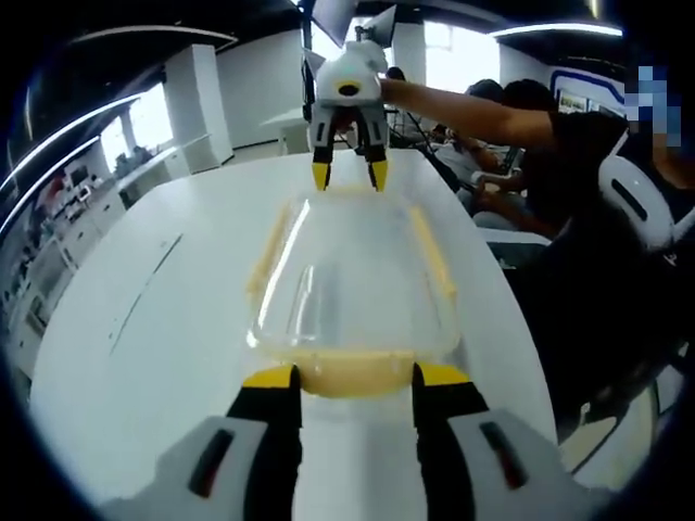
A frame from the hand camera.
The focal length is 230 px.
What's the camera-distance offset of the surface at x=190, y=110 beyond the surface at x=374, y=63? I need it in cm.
237.3 cm
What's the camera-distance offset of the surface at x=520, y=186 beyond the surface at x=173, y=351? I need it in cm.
61.6 cm
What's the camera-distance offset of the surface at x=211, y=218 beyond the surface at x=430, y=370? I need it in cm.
32.4 cm
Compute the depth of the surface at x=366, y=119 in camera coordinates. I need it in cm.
24.6 cm
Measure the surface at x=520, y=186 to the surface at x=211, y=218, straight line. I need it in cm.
118.0 cm
